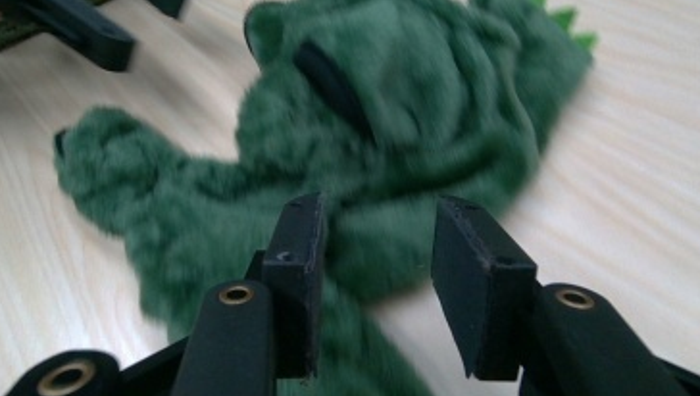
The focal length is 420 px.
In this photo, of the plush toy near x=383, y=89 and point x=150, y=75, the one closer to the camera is the plush toy near x=383, y=89.
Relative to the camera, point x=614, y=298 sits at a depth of 17 cm.
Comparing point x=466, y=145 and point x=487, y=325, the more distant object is point x=466, y=145.
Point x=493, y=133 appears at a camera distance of 18 cm.
